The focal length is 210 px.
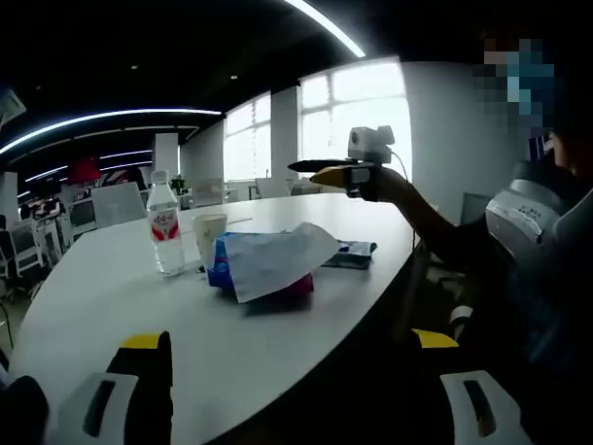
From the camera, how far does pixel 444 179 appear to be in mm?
1826

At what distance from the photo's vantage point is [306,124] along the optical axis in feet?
10.680

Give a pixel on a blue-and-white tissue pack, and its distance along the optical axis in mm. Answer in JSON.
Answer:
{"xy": [268, 263], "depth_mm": 243}

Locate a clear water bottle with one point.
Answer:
(163, 224)

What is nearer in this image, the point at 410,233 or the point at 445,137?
the point at 410,233

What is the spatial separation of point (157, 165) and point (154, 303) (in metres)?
5.903

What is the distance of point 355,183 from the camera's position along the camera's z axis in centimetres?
29.8

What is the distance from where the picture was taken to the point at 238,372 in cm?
13.2

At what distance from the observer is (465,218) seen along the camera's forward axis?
1.421 meters

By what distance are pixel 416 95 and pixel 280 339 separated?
9.250 ft

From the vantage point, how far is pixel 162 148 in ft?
15.360

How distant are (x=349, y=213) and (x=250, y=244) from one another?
0.706m

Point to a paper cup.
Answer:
[209,236]

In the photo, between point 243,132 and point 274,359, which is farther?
point 243,132

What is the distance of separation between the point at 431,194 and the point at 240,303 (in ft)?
7.882

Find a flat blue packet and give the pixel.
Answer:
(351,252)

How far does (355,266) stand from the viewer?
34.0 centimetres

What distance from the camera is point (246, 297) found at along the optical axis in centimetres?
21.8

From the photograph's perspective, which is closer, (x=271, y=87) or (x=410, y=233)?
(x=410, y=233)

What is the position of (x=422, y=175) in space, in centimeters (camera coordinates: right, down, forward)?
(145.0, -57.0, 202.0)

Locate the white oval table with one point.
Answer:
(103,302)

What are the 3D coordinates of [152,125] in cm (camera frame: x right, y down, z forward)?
(-367.0, -258.1, 390.9)
